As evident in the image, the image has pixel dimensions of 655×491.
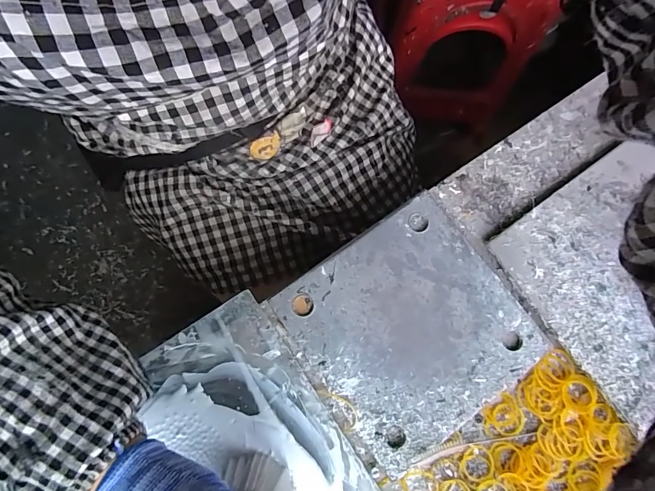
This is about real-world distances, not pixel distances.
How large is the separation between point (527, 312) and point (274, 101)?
309 mm

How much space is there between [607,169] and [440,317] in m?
0.230

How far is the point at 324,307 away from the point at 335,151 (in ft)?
0.647

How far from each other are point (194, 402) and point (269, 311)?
0.102 metres

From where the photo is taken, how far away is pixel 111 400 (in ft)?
0.828

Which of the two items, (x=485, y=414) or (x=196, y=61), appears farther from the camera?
(x=485, y=414)

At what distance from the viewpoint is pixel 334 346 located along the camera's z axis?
1.152 ft

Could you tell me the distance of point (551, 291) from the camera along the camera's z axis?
36.4cm

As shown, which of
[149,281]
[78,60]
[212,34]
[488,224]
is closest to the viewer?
[78,60]

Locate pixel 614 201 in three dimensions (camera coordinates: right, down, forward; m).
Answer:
(0.283, -0.043, 0.385)

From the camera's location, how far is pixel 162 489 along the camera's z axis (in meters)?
0.226

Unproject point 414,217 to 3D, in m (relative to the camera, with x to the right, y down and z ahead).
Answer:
(0.087, -0.028, 0.388)

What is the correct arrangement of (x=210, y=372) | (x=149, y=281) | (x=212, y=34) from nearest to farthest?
(x=212, y=34) < (x=210, y=372) < (x=149, y=281)

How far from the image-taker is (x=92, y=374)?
0.264 metres

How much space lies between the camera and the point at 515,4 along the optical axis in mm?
777

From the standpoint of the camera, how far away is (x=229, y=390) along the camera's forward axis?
33.9cm

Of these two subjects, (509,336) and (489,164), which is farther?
(489,164)

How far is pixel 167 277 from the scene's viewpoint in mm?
1033

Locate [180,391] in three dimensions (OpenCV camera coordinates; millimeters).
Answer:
(-131, 130, 336)

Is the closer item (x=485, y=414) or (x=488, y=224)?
(x=485, y=414)

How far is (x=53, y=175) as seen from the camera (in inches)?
42.21

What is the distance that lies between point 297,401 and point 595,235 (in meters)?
0.324

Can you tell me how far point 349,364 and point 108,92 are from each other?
0.277m
